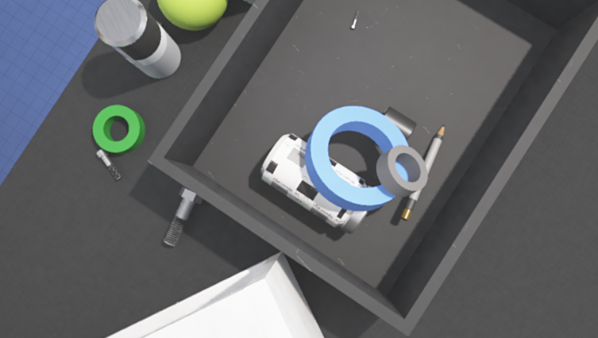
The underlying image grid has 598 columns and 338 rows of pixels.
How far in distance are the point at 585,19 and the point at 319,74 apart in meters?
0.286

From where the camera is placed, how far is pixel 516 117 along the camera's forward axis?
0.525 m

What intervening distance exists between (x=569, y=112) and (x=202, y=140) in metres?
0.436

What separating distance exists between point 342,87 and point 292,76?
0.063 m

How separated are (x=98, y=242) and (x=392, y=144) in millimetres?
370

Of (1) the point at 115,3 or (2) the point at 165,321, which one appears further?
(2) the point at 165,321

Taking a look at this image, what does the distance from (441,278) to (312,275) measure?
6.75 inches

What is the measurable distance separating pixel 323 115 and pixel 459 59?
0.581 feet

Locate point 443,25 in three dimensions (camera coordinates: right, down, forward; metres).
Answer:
(0.176, -0.174, 0.600)

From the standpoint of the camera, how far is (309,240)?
23.12 inches

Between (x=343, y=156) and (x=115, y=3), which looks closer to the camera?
(x=115, y=3)

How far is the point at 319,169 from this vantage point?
49.7 cm

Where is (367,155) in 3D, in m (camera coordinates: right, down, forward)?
(0.082, -0.016, 0.592)

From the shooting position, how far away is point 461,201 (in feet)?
1.736

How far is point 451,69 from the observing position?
1.955 feet

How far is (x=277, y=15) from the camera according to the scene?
54.5 cm

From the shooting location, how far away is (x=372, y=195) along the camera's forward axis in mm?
502

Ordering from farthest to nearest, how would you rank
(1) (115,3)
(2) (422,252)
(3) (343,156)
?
(3) (343,156), (2) (422,252), (1) (115,3)

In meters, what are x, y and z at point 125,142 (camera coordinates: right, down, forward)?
(-0.208, -0.032, 0.586)

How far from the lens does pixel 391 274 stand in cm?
58.2

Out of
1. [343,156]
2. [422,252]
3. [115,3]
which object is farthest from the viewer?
[343,156]

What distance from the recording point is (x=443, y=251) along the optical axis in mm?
478

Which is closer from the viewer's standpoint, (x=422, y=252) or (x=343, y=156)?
(x=422, y=252)
